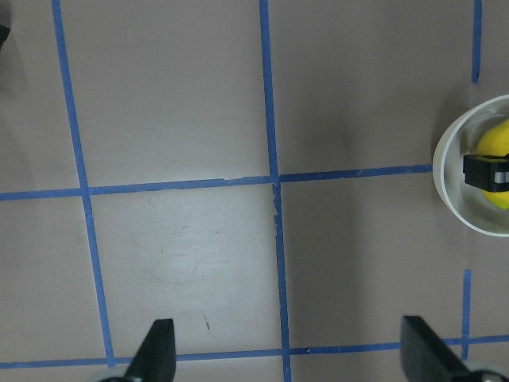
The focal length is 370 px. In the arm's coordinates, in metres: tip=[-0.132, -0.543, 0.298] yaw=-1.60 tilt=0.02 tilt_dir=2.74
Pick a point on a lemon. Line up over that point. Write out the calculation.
Lemon: at (494, 143)
Going straight down, the gripper lands at: (270, 205)
Offset right in the image ≈ 0.238 m
Offset up in the image ≈ 0.074 m
Image right, in the arm's axes = (cos(yaw), sin(yaw)) = (cos(-1.60), sin(-1.60)) = (-0.029, -1.000)
Image up, in the arm's axes = (-sin(yaw), cos(yaw)) = (1.000, -0.029)
Move = offset right × image right + offset up × image up = 0.238 × (-0.029, -1.000) + 0.074 × (1.000, -0.029) = (0.067, -0.240) m
Target = tip + move = (-0.132, -0.543) + (0.067, -0.240) = (-0.065, -0.783) m
Distance to move = √(0.067² + (-0.240)²) = 0.249 m
Lined up before moving (within 0.02 m)? 0.249 ≥ 0.02, so no
